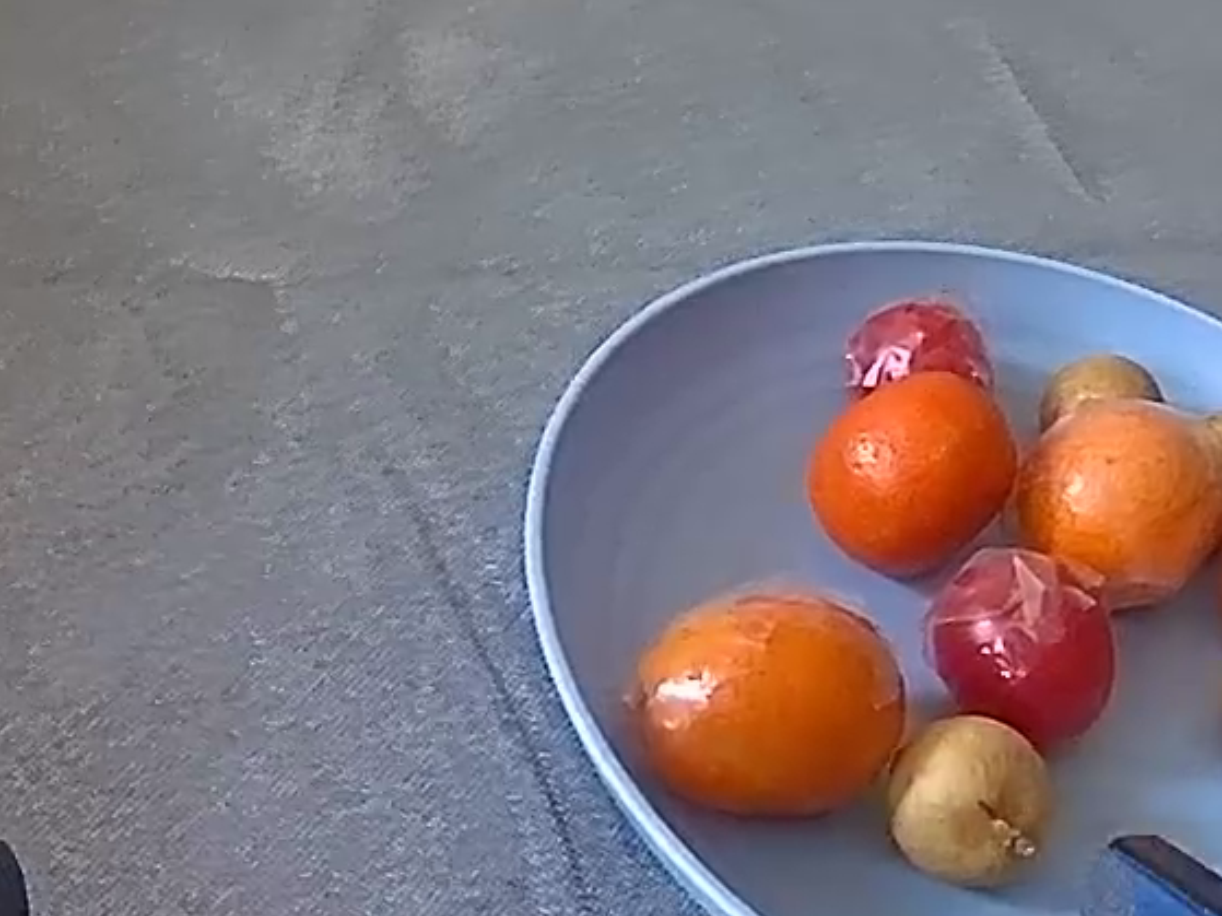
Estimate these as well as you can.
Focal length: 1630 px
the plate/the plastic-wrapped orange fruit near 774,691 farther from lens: plate
